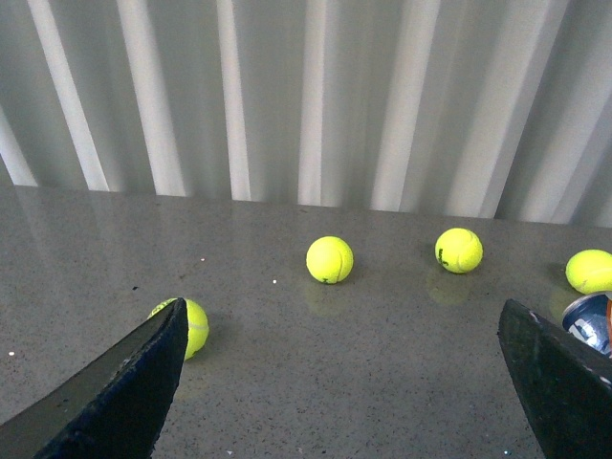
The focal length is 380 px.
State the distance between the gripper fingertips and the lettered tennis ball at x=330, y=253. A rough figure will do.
43 centimetres

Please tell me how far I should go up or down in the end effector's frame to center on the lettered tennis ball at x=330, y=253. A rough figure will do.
down 22 centimetres

